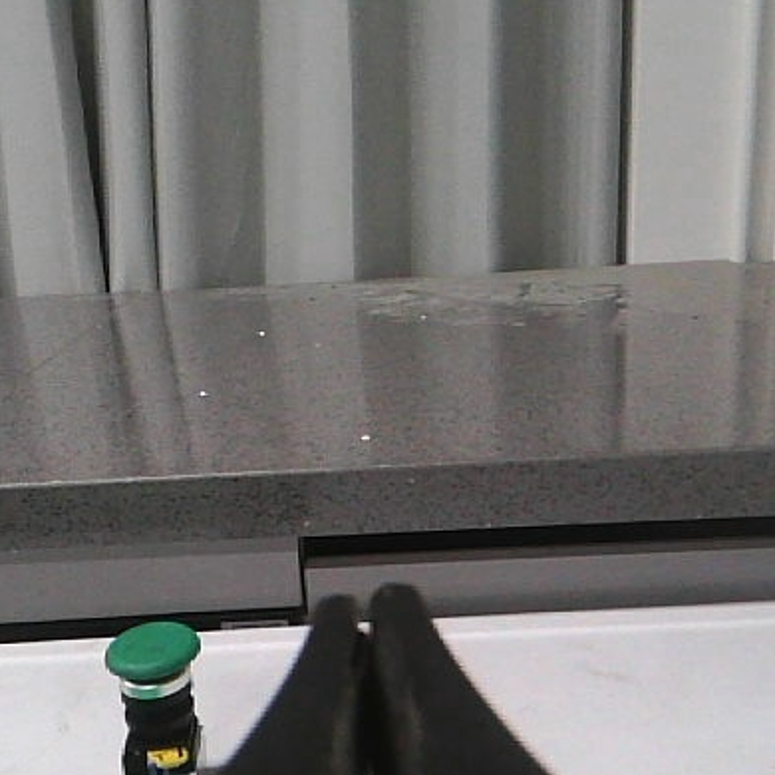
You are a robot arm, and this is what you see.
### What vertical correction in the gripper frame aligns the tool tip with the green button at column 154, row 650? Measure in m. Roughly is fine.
Down: 0.17 meters

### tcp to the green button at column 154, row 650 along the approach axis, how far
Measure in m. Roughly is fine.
0.24 meters

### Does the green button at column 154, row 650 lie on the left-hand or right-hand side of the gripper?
Left

